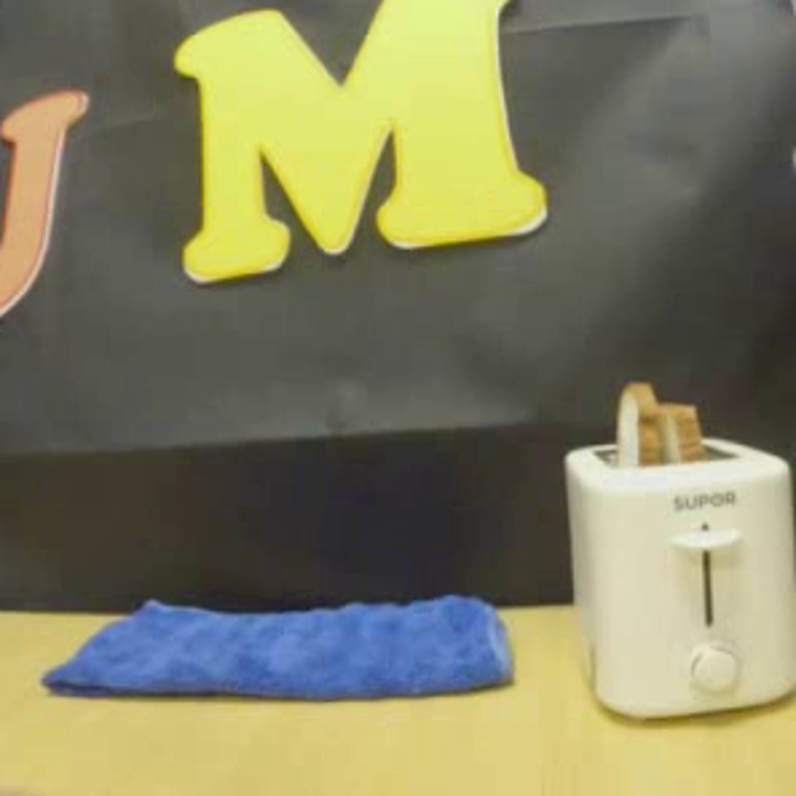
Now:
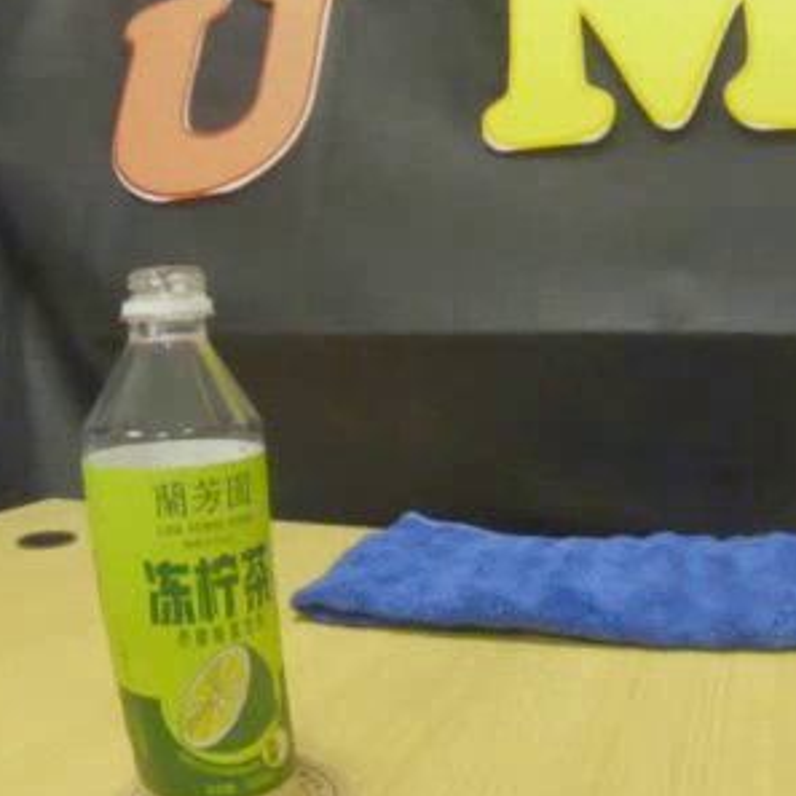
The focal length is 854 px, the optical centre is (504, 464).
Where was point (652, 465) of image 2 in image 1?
[339, 545]
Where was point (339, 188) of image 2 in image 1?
[72, 320]
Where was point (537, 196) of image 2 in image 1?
[231, 320]
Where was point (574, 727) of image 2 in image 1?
[235, 766]
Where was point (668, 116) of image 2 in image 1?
[332, 242]
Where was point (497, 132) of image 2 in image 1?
[196, 264]
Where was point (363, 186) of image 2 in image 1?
[91, 317]
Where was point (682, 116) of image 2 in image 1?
[343, 241]
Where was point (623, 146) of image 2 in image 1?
[297, 271]
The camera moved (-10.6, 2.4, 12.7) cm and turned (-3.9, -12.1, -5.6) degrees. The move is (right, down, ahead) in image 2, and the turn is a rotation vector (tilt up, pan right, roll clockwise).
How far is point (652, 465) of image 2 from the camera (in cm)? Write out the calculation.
Match in image 1: (339, 545)
Lens distortion: too large to triangulate
Depth ~ 65.0 cm
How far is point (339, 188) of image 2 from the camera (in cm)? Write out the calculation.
Match in image 1: (72, 320)
Lens distortion: too large to triangulate
Depth ~ 73.3 cm
